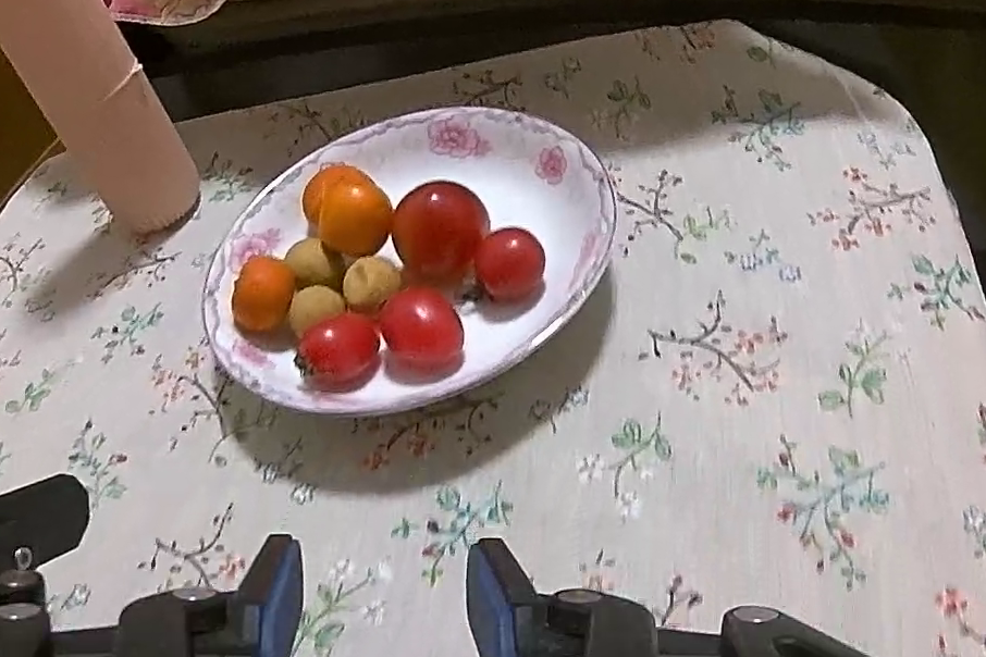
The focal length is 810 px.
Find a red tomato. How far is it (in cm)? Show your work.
Position in the image: (442, 220)
Edges: (394, 211), (474, 251)
Span in pixels = sqrt((474 - 394)^2 + (251 - 211)^2) = 89 px
Actual span ≈ 3.8 cm
Depth = focal length * actual span / span in pixels = 810 * 3.8 / 89 = 34.6 cm
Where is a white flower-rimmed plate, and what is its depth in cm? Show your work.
Position in the image: (539, 181)
Edges: (209, 341), (610, 181)
Span in pixels = sqrt((610 - 209)^2 + (341 - 181)^2) = 432 px
Actual span ≈ 18.0 cm
Depth = focal length * actual span / span in pixels = 810 * 18.0 / 432 = 33.8 cm
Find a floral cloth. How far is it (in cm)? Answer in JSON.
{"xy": [775, 411], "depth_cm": 26.5}
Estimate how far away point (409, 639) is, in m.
0.263
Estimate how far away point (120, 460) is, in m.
0.355
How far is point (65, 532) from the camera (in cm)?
19.0
